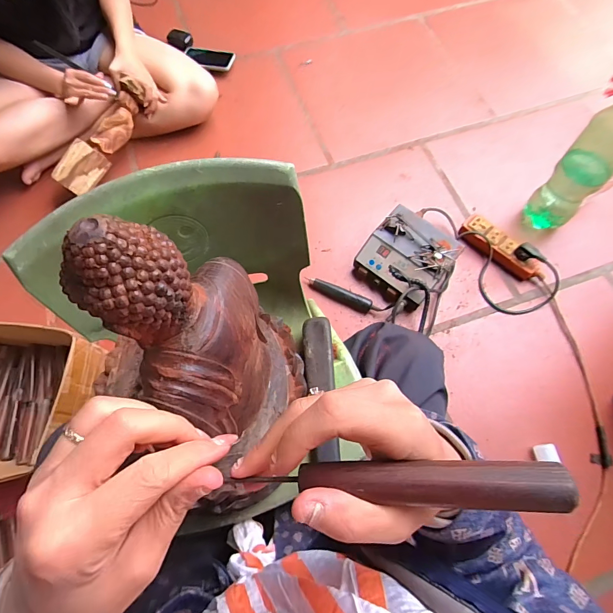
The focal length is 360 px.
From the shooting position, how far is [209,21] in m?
1.15

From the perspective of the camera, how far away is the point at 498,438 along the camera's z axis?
2.263 feet

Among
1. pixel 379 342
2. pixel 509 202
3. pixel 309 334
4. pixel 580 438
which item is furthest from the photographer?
pixel 509 202

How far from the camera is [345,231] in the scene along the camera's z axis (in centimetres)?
85.8

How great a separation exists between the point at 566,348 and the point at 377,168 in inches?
23.47

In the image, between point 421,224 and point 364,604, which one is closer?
point 364,604

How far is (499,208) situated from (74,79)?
103.0 cm

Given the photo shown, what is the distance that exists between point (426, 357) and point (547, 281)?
438 millimetres

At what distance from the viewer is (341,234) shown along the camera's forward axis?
0.86 m

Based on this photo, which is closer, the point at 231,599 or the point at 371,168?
the point at 231,599

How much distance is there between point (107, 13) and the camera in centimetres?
86.1

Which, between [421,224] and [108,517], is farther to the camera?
[421,224]

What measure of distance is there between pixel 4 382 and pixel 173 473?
0.78 metres

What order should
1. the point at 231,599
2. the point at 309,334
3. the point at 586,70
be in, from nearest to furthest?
the point at 231,599 < the point at 309,334 < the point at 586,70

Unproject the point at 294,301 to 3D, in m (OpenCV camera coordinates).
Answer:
(-0.018, -0.008, 0.537)

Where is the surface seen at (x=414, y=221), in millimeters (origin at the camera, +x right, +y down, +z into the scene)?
(232, -184, 782)

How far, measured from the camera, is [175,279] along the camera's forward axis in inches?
7.26

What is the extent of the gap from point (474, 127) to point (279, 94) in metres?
0.54

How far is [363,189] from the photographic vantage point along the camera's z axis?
35.96 inches

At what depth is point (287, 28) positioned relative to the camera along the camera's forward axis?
1.15 metres

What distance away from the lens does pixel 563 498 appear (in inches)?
5.83

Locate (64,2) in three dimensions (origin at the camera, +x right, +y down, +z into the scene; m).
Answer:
(-0.508, -0.639, 0.763)

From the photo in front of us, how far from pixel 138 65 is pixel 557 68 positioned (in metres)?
1.15
